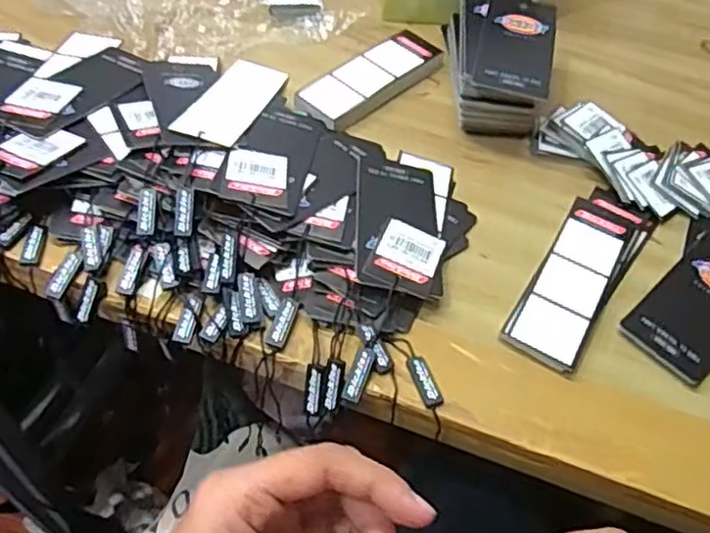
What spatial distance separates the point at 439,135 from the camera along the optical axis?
1.559ft

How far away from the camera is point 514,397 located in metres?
0.349

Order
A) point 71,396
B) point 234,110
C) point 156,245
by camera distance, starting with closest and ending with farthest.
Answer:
point 156,245
point 234,110
point 71,396

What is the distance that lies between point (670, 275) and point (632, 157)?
0.300ft

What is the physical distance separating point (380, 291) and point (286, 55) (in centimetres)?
23.3

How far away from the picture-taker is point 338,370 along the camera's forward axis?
0.342 metres

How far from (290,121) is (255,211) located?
0.326ft

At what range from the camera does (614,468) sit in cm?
33.1

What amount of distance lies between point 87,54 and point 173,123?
0.396 ft

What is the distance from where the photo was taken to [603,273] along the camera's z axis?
0.388 metres

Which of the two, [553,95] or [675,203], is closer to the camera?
[675,203]

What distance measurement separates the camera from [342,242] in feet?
1.244

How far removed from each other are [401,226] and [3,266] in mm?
227

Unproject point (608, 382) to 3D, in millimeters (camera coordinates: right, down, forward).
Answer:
(134, 61, 357)

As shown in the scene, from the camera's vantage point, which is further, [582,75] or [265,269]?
[582,75]

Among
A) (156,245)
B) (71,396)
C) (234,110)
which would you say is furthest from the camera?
(71,396)

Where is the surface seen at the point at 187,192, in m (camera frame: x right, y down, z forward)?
(-0.093, -0.041, 0.375)

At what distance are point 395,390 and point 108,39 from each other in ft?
1.104

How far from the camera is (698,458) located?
1.102 feet

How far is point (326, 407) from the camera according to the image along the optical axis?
0.343 m

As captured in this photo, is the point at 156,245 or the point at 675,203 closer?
the point at 156,245

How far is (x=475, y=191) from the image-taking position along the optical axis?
440 millimetres

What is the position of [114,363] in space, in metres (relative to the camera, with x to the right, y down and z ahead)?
(-0.323, 0.129, 0.905)
